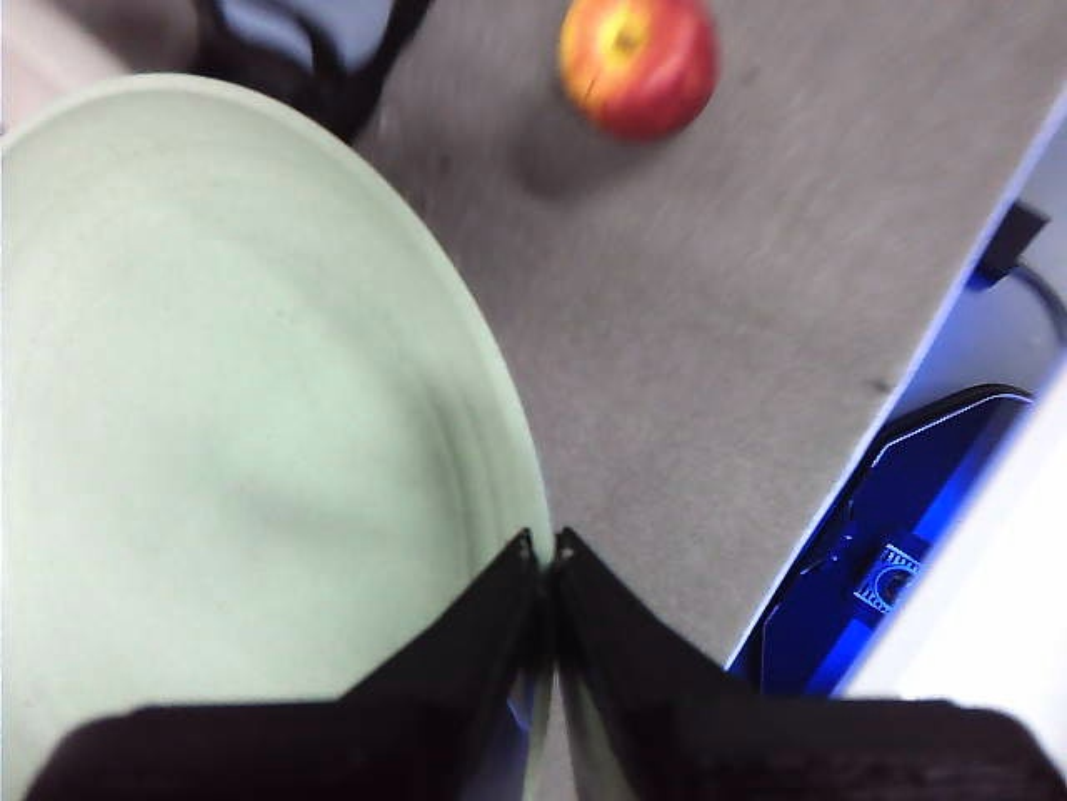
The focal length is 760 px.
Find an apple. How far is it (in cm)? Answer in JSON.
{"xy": [639, 59], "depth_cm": 32.8}
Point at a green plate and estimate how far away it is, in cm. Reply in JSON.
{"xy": [269, 449], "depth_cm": 17.2}
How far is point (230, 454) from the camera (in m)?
0.175
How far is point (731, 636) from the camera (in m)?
0.353
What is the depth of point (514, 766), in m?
0.100
